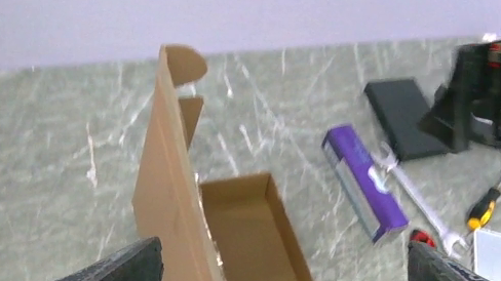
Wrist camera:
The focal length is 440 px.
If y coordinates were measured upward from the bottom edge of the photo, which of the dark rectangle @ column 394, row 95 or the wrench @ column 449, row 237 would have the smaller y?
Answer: the wrench
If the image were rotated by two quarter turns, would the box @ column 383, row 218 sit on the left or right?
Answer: left
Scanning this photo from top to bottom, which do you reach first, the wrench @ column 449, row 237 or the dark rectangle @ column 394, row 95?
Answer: the dark rectangle
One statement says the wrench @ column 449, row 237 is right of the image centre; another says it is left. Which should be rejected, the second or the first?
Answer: the second
